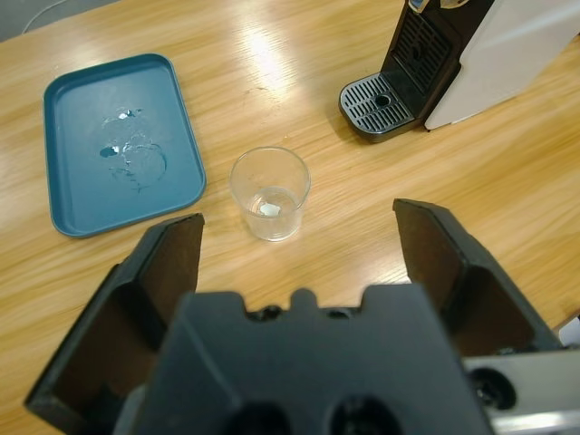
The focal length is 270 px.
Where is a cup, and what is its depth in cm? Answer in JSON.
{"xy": [269, 193], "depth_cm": 31.8}
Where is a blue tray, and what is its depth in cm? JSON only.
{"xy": [117, 150], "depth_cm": 32.9}
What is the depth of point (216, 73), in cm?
37.3
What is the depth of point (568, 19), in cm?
25.1
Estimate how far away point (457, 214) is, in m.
0.325
